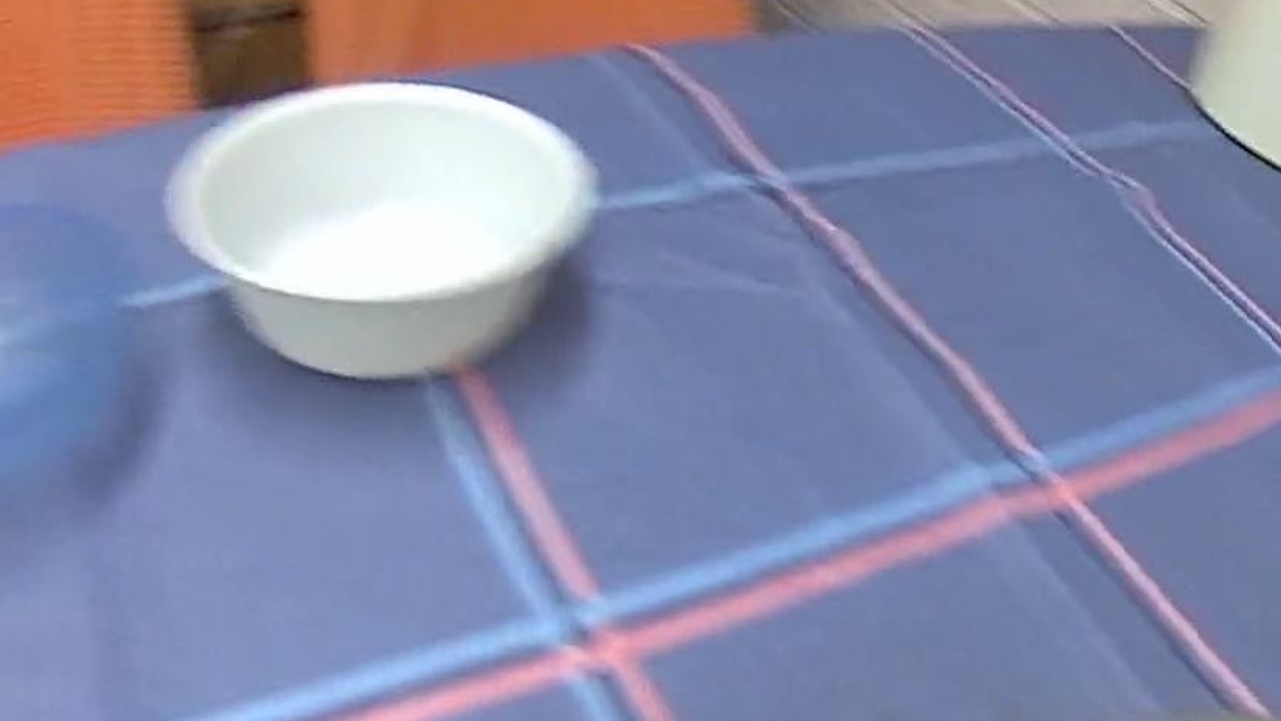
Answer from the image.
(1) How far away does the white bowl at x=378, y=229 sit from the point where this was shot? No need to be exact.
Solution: It's 35 centimeters away.
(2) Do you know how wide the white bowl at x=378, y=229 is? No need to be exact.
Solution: My estimate is 11 centimeters.
